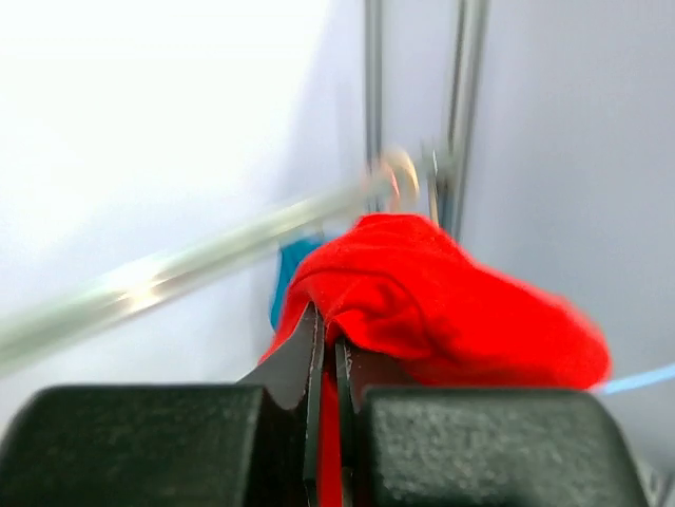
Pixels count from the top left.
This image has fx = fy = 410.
**Question:** Estimate the depth separation of the point at (x=483, y=54) relative to the point at (x=648, y=158). In millimeters, please. Number only.
**Answer:** 93

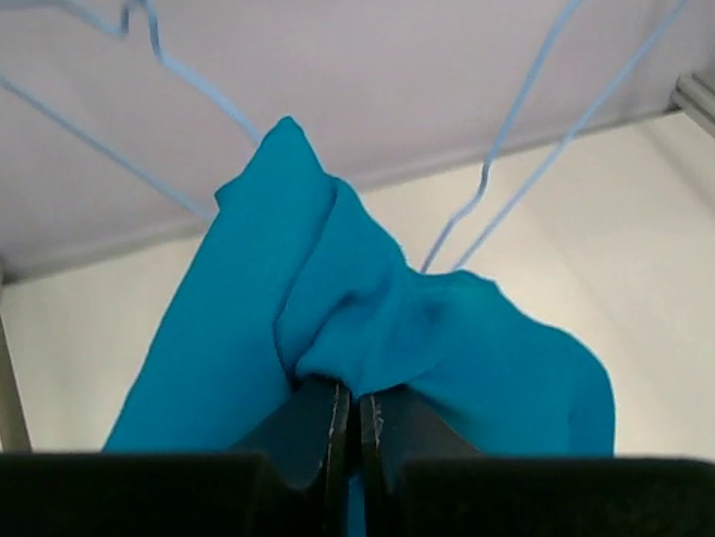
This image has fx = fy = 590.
**Question:** Estimate the depth separation of the point at (x=553, y=11) relative to the point at (x=540, y=423). In millimeters, please. Number only.
**Answer:** 561

